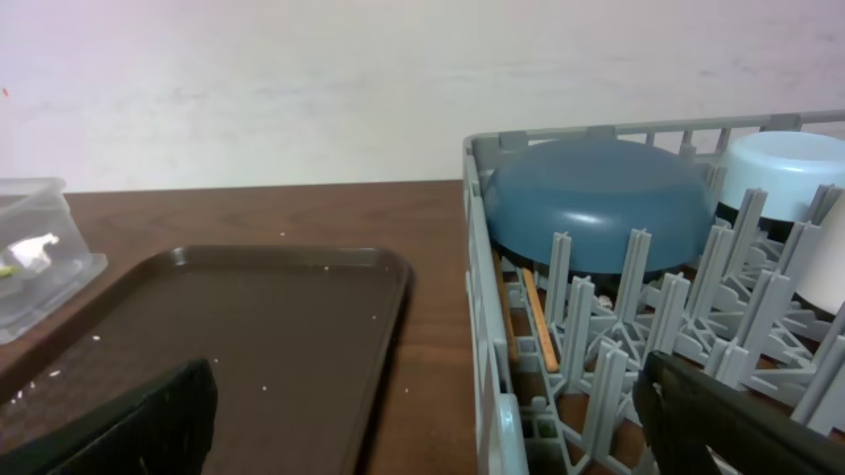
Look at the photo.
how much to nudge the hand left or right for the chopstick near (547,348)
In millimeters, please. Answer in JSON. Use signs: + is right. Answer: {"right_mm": 88}
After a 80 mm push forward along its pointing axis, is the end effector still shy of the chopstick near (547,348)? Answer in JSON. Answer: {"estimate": true}
